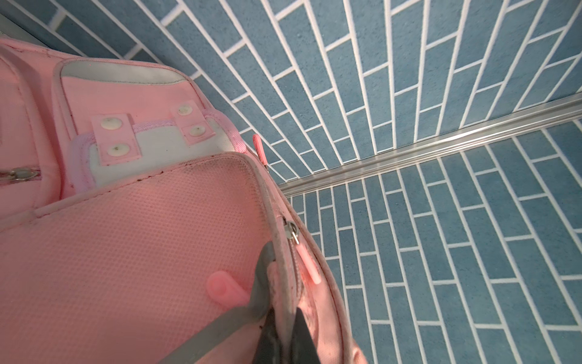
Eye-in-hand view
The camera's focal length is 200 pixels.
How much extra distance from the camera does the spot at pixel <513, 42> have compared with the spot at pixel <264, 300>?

0.182 metres farther.

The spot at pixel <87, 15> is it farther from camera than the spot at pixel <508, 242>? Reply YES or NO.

NO

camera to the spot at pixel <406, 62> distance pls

Approximately 0.290 metres.

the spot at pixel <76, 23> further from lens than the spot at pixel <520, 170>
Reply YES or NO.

NO

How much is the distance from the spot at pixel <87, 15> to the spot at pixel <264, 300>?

About 0.344 metres apart.

